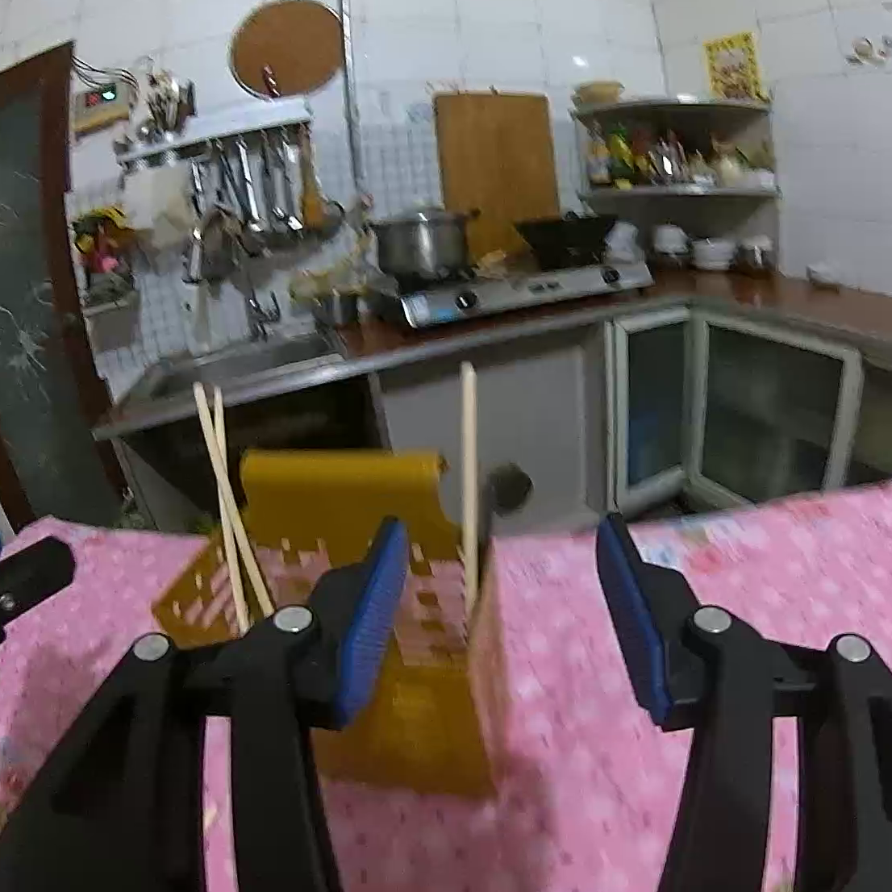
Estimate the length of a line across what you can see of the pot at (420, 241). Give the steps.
Physical size ≈ 23.2 cm
Edge pixels: (376, 255), (467, 242)
Size in pixels = sqrt((467 - 376)^2 + (255 - 242)^2) = 92 px
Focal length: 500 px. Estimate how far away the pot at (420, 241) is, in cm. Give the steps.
Depth = focal length * physical size / size in pixels = 500 * 23.2 / 92 = 126.1 cm
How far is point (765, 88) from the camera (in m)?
1.345
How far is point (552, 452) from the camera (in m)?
1.346
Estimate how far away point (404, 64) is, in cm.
132.3
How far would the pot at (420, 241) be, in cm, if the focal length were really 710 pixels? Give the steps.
Depth = focal length * physical size / size in pixels = 710 * 23.2 / 92 = 179.0 cm
